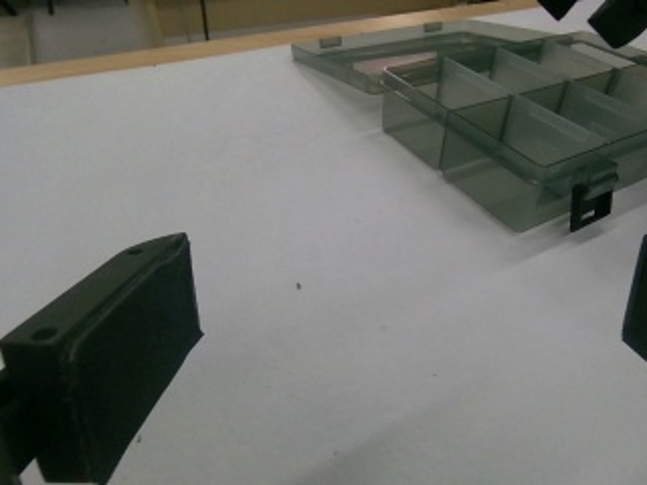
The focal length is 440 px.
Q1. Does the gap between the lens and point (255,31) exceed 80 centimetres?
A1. yep

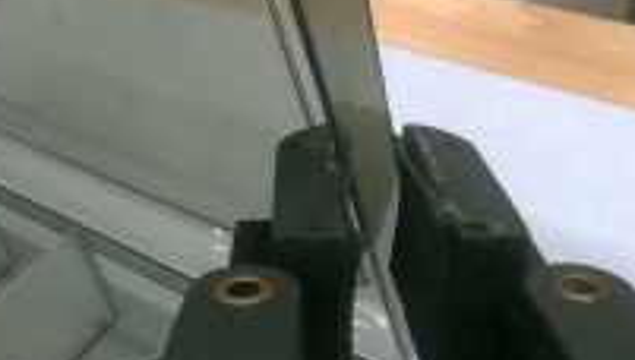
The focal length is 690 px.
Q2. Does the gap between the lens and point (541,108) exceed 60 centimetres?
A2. nope

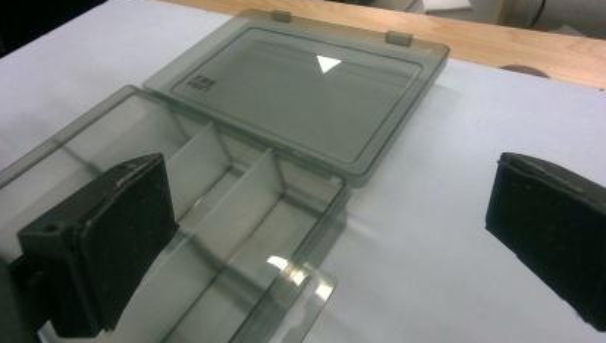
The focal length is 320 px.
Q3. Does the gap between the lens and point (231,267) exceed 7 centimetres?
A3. yep

